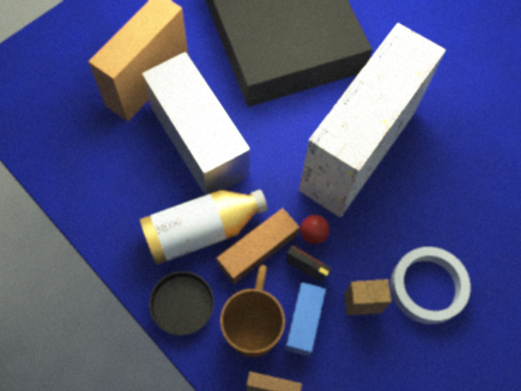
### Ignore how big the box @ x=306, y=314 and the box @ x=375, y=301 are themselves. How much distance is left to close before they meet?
~2.8 cm

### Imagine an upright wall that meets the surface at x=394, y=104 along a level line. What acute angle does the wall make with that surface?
~89°

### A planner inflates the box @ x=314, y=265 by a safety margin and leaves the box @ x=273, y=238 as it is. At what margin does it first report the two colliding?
~1.5 cm

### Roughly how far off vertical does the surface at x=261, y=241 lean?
~90°

